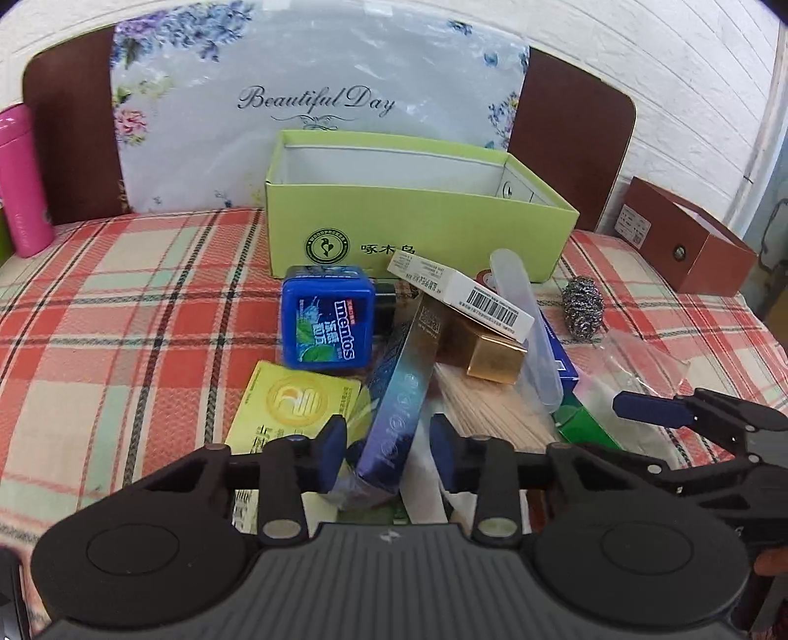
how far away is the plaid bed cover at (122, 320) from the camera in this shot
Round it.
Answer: Approximately 24 centimeters
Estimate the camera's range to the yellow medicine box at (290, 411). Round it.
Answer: Approximately 19 centimeters
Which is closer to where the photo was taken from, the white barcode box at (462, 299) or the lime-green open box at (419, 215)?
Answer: The white barcode box
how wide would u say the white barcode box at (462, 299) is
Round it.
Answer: Approximately 2 centimeters
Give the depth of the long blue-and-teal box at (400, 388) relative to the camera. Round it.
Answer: Approximately 18 centimeters
